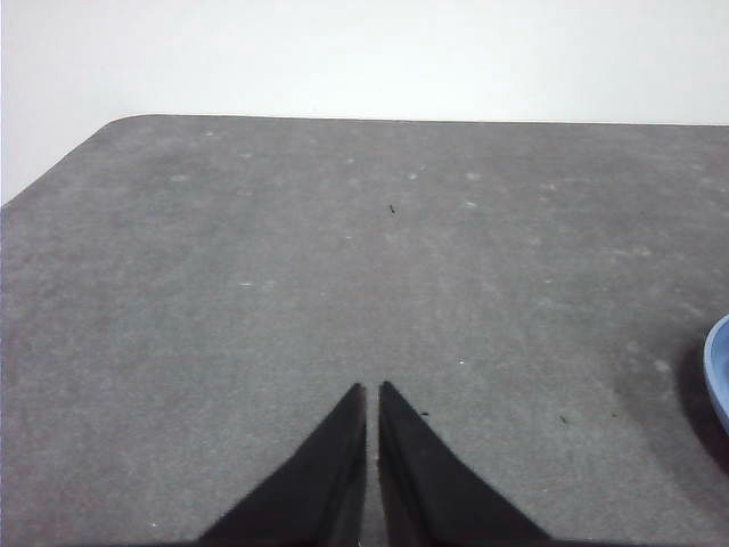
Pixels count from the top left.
- The spot at <251, 305> is how far from the camera?
- about 34.6 cm
- Range to the spot at <557, 470>?
- about 24.5 cm
- Quick one: the spot at <414, 483> nearer the lens than the spot at <563, 58>? Write 1 for yes and 0 for no.
- 1
- Tell me the distance between the camera and the spot at <234, 288>.
- about 36.3 cm
- Quick one: the spot at <369, 400> or the spot at <44, 155>, which is farther out from the camera?
- the spot at <44, 155>
